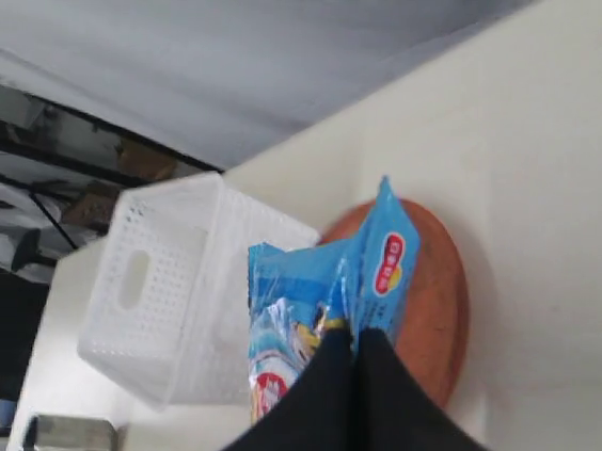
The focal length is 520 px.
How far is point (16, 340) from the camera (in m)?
1.610
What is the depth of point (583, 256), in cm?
23.0
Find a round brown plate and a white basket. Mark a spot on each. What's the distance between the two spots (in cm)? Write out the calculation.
Round brown plate: pixel (432, 338), depth ≈ 26.9 cm
White basket: pixel (164, 331), depth ≈ 50.2 cm
Offset in the image plane ≈ 21.7 cm
Depth offset = 50.2 - 26.9 = 23.3 cm
Total distance = sqrt(offset in the image plane^2 + depth offset^2) = sqrt(21.7^2 + 23.3^2) = 31.8 cm
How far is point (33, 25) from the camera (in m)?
0.835
